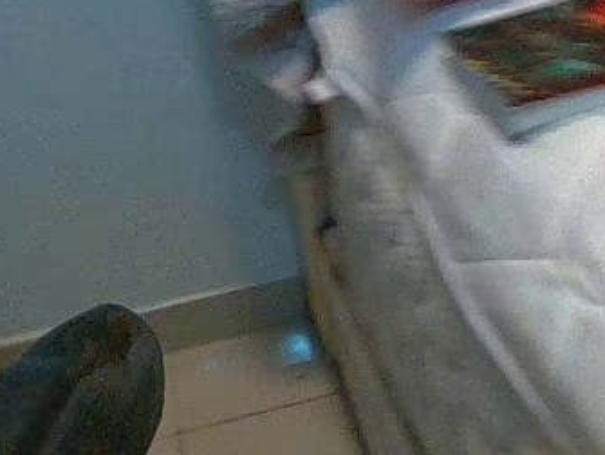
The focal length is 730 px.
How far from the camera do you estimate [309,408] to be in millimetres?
1034

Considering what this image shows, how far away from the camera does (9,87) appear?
0.916 meters

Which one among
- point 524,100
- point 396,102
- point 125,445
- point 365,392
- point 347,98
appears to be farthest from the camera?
point 365,392

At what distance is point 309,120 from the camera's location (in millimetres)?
802

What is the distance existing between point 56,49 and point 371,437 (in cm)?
60.0

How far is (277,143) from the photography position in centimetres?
85.7

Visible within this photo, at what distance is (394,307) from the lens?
2.101 feet

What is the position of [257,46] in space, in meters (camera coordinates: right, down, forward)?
(-0.045, -0.182, 0.756)

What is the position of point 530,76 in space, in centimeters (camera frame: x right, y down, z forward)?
(13.8, -9.1, 44.3)

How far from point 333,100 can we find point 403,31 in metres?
0.152

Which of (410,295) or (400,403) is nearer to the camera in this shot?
(410,295)

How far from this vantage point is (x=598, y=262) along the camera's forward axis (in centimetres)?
34.3

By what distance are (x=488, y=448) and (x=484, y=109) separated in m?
0.214

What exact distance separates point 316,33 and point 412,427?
385mm

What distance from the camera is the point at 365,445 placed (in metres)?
0.962

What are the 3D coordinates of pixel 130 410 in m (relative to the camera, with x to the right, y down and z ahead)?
(-0.021, 0.022, 0.088)

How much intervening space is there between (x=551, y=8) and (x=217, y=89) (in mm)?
516

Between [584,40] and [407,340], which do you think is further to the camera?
[407,340]

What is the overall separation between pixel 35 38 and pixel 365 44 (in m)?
0.444

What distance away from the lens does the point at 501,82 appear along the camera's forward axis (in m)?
0.448

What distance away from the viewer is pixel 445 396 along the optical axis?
0.524m

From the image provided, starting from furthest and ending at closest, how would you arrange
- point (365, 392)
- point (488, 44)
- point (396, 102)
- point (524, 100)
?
point (365, 392) → point (396, 102) → point (488, 44) → point (524, 100)

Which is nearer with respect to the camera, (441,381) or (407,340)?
(441,381)
